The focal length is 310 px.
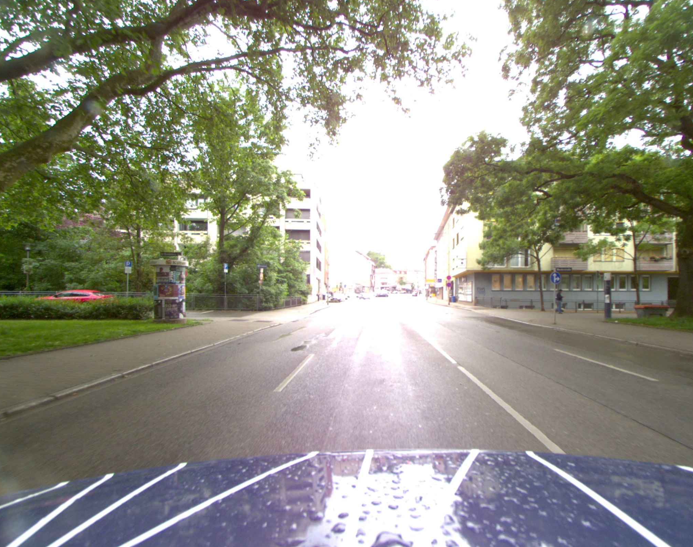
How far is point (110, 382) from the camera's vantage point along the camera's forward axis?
6120 mm

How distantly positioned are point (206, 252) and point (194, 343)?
26.8 meters

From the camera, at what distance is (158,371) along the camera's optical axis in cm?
713

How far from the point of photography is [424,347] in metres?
8.83

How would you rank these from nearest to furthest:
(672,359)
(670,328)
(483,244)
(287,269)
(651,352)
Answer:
(672,359)
(651,352)
(670,328)
(483,244)
(287,269)

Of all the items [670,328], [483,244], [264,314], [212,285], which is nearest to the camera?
[670,328]

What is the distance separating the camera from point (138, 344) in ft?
32.7

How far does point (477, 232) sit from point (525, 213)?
13.7 metres

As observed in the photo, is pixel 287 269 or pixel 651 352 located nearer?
pixel 651 352

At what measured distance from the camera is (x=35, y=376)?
650 cm

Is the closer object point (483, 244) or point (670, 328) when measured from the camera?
point (670, 328)

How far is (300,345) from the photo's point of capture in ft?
32.6

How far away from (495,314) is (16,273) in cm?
3744

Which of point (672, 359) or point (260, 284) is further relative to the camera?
point (260, 284)

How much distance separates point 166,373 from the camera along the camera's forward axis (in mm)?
7033

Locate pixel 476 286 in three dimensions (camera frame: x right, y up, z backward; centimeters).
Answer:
(1435, -142, -3291)

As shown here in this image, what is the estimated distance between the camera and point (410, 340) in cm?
1016

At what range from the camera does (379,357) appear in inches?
304

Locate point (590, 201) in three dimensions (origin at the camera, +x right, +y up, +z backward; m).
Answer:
(13.33, 3.89, -16.18)

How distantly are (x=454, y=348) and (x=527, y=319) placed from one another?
12.5 meters

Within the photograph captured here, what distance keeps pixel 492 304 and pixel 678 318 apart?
68.1ft

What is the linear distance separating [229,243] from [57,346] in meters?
19.1

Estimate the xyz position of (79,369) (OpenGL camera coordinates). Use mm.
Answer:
(-5639, -2085, -7023)
